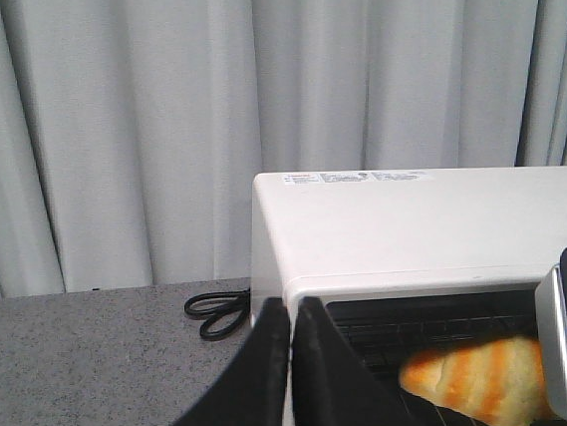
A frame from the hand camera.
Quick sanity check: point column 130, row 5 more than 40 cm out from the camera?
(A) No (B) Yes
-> B
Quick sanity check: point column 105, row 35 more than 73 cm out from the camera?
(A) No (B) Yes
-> A
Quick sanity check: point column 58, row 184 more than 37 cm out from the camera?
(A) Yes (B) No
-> A
